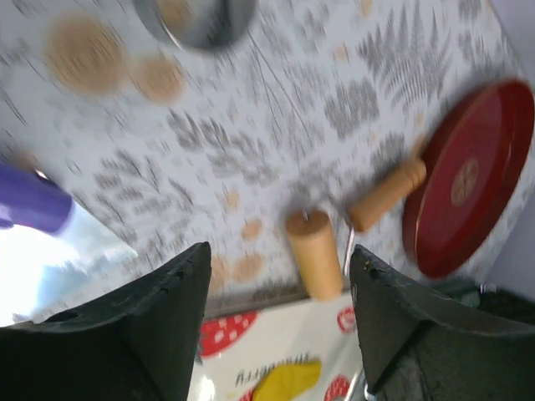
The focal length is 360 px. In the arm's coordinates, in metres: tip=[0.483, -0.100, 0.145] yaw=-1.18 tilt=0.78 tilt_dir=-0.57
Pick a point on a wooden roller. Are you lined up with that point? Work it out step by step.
Wooden roller: pixel (397, 185)
Spot straight below the gripper: (158, 166)
Error right in the image ≈ 0.241 m
Error up in the image ≈ -0.070 m
Image right, in the arm's axes = (cos(yaw), sin(yaw)) = (cos(-1.18), sin(-1.18)) = (0.381, -0.925)
Image up, in the arm's axes = (-sin(yaw), cos(yaw)) = (0.925, 0.381)
Move = error right * image right + error up * image up = 0.241 * (0.381, -0.925) + (-0.070) * (0.925, 0.381) = (0.027, -0.250) m
Target = tip + move = (0.483, -0.100) + (0.027, -0.250) = (0.510, -0.350) m
Length of the move = sqrt(0.027^2 + (-0.250)^2) = 0.251 m
Lined up (within 0.02 m)? 0.251 >= 0.02, so no
